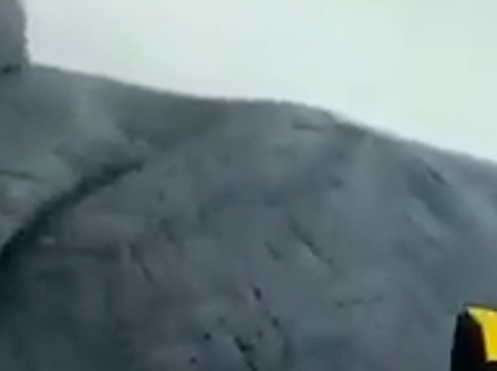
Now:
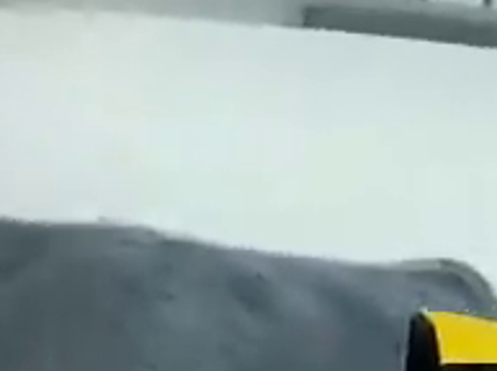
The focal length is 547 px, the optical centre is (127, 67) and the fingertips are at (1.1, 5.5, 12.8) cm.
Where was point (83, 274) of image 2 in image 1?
[254, 155]
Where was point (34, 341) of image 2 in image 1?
[202, 222]
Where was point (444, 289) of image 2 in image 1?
out of view
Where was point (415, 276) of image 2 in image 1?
out of view
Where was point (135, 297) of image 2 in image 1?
[309, 183]
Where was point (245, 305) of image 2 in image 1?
[421, 201]
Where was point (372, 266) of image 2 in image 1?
out of view
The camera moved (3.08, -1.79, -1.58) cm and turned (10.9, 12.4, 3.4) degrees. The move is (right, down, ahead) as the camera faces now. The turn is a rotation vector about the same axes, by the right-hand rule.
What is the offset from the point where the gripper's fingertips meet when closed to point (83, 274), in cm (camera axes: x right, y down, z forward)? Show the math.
Match in image 1: (254, 155)
Lens distortion: too large to triangulate
Estimated depth ~ 25.7 cm
Right of the camera ~ -2.2 cm
Down from the camera ~ 10.3 cm
From the fingertips = (right, down, depth) - fingertips = (-2.2, 10.3, 25.7) - (1.1, 5.5, 12.8) = (-3.3, 4.8, 12.9) cm
Between the fingers? no
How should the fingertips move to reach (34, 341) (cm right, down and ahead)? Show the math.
Match in image 1: (202, 222)
Lens distortion: too large to triangulate
Estimated depth ~ 20.6 cm
Right of the camera ~ -3.9 cm
Down from the camera ~ 11.5 cm
From the fingertips = (right, down, depth) - fingertips = (-3.9, 11.5, 20.6) - (1.1, 5.5, 12.8) = (-5.0, 6.0, 7.8) cm
Between the fingers? no
